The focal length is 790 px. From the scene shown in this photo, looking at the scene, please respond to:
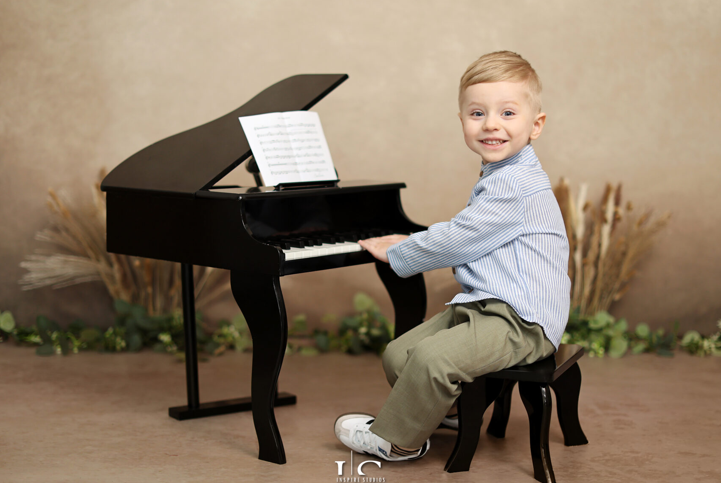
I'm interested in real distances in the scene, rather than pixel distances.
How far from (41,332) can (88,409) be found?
4.64 ft

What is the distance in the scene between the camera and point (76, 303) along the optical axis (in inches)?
189

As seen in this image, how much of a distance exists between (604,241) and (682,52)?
1243 mm

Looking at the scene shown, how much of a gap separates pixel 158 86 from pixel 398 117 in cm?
144

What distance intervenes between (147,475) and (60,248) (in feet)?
8.35

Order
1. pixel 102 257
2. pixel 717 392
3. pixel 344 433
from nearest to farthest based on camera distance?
pixel 344 433, pixel 717 392, pixel 102 257

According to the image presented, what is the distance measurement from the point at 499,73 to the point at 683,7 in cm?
275

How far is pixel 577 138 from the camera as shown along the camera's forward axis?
15.4ft

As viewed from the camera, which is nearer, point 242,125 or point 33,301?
point 242,125

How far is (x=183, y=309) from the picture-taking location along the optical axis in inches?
124

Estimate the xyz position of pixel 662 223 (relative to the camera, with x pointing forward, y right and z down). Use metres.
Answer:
(4.51, 1.72, -0.10)

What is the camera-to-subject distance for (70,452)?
2804 millimetres

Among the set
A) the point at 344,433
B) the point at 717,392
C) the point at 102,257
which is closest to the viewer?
the point at 344,433

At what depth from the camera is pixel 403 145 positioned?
4718 millimetres

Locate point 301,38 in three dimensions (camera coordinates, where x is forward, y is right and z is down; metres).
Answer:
(4.66, -0.35, -1.19)

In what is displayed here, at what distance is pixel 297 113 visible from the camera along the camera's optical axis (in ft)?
9.73

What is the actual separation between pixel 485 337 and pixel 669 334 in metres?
2.69

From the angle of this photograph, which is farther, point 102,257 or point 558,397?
point 102,257

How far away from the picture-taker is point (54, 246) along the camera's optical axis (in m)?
4.75

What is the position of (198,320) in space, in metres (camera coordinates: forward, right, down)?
(4.68, -0.96, 0.47)

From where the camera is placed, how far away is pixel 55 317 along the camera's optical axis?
4.78m

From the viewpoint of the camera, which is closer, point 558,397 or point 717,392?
point 558,397

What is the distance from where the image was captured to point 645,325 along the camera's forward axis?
453 cm
